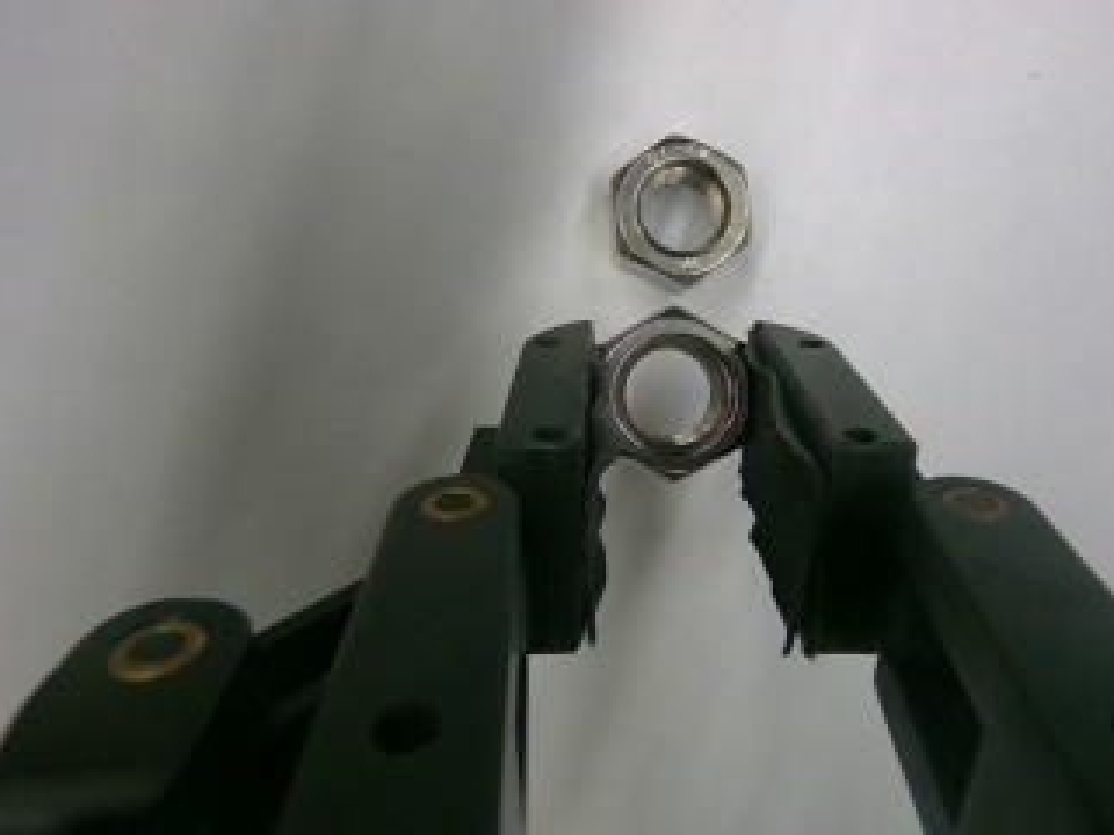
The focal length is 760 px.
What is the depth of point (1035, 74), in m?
0.13
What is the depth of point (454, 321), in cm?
12.3
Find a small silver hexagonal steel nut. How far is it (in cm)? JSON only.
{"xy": [680, 161], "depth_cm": 11.7}
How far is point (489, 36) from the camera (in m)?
0.12
